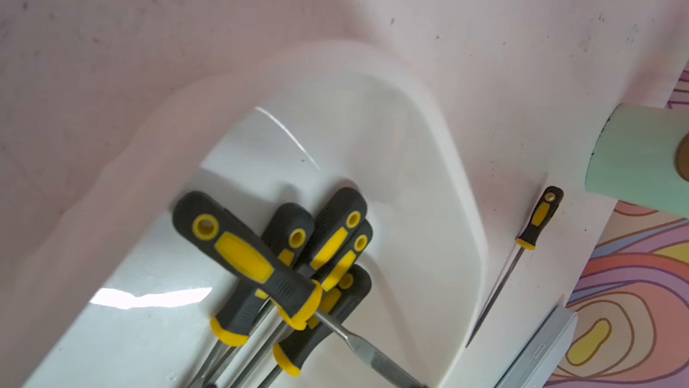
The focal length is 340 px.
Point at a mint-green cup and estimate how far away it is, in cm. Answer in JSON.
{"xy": [647, 138], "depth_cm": 36.9}
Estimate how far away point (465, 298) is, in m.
0.154
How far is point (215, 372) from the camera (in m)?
0.158
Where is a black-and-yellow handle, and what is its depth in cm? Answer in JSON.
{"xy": [204, 221], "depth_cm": 11.5}
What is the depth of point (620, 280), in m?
0.595
